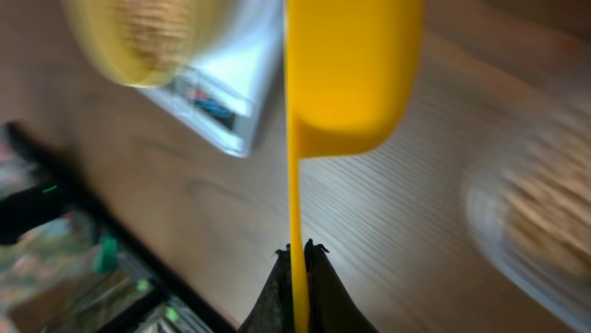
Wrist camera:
**Roughly how far is point (524, 196) from point (477, 81) in the actual scene, in centimetres? Answer in JSON.**
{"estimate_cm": 8}

**Depth-wise, point (182, 280) or point (285, 239): which comes first? Answer in JSON.**
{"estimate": "point (285, 239)"}

**Has point (477, 81) got more than 8 centimeters of space between it and the camera? Answer in JSON.**
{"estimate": true}

**what depth is point (220, 177) at
(in centimetres) Answer in JSON.**
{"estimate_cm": 32}

